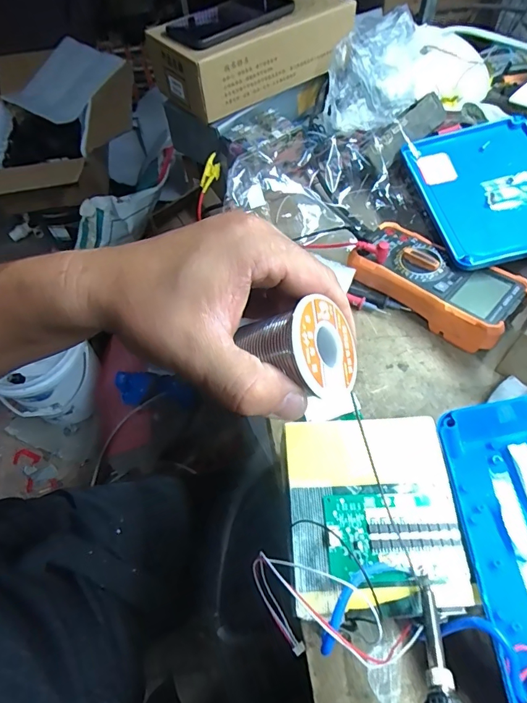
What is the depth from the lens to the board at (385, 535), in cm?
28.6
